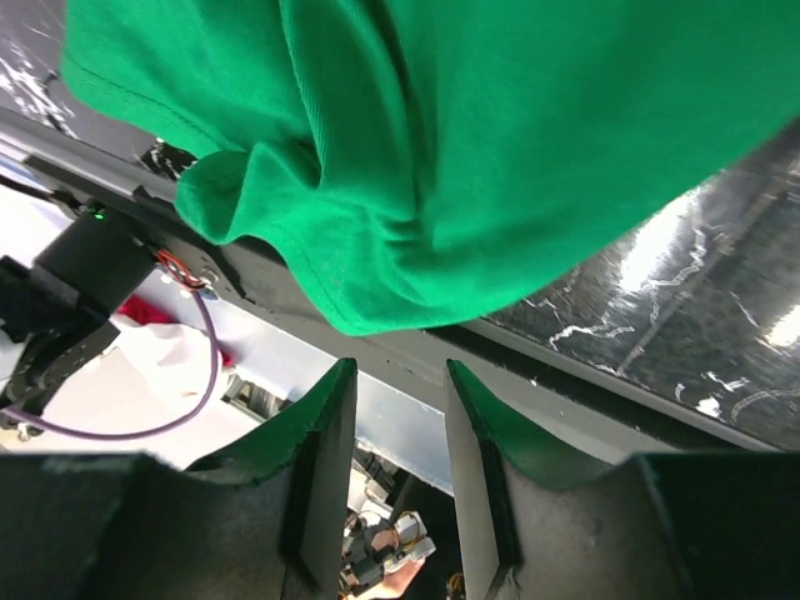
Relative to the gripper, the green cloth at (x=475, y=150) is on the right.
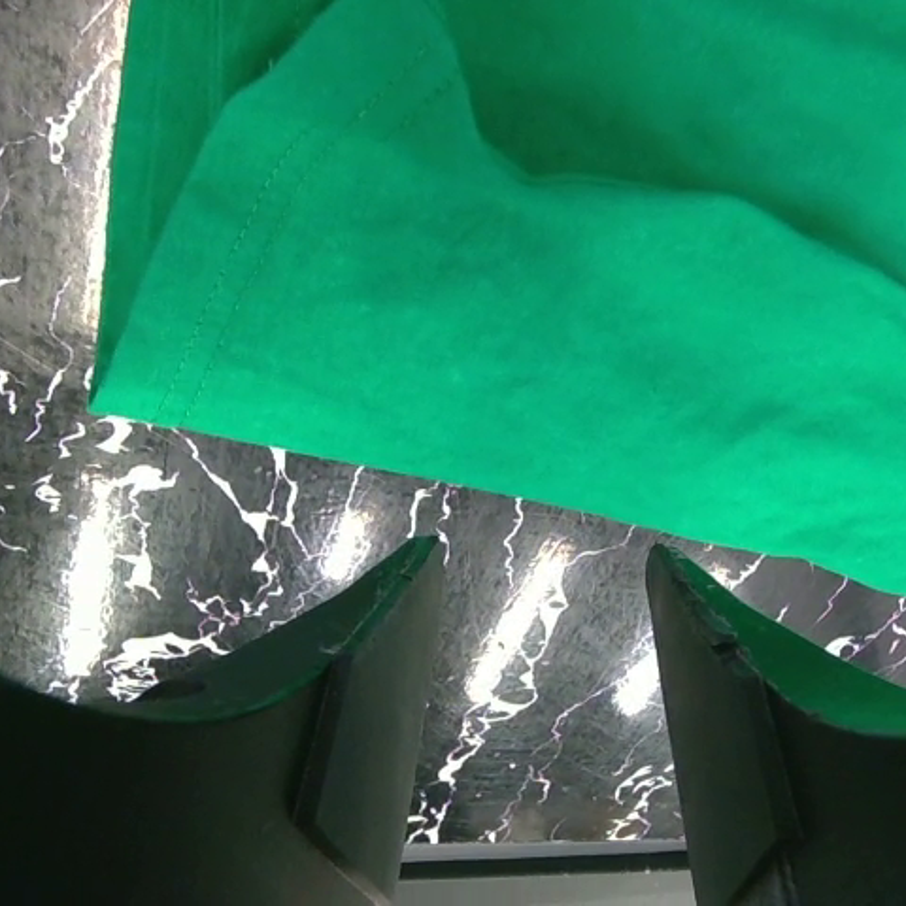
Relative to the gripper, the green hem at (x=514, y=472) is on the left.
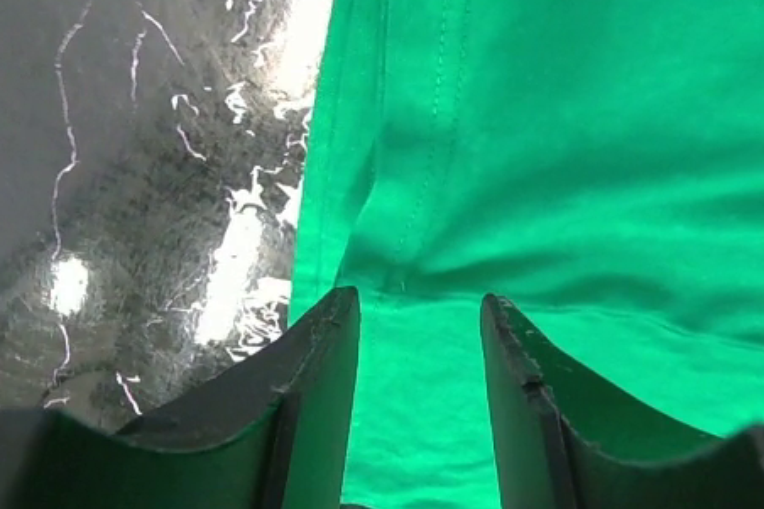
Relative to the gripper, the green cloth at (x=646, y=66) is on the right.
